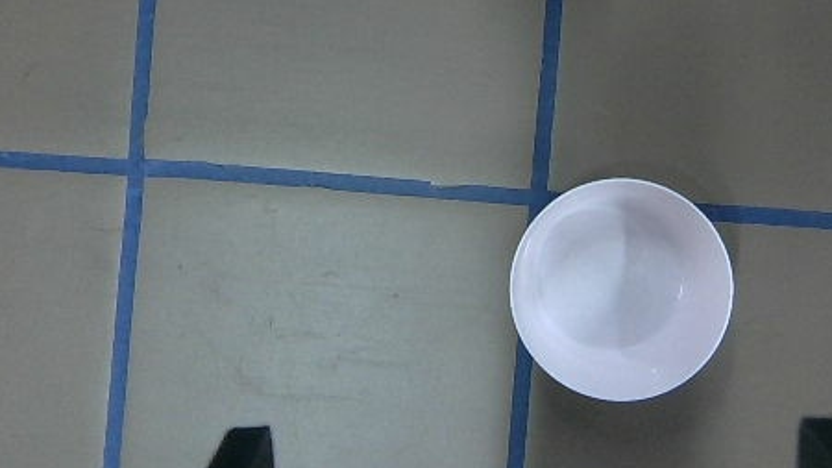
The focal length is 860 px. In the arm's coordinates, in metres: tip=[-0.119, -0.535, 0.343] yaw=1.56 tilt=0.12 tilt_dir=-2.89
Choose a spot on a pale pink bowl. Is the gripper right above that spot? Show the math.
Pale pink bowl: at (622, 289)
Spot straight below the gripper: (503, 234)
Error right in the image ≈ 0.068 m
Error up in the image ≈ -0.031 m
Image right, in the arm's axes = (cos(yaw), sin(yaw)) = (cos(1.56), sin(1.56)) = (0.011, 1.000)
Image up, in the arm's axes = (-sin(yaw), cos(yaw)) = (-1.000, 0.011)
Move = error right * image right + error up * image up = 0.068 * (0.011, 1.000) + (-0.031) * (-1.000, 0.011) = (0.032, 0.068) m
Goal = tip + move = (-0.119, -0.535) + (0.032, 0.068) = (-0.087, -0.467) m
Length of the move = sqrt(0.032^2 + 0.068^2) = 0.075 m
Lined up (within 0.02 m)? 0.075 >= 0.02, so no
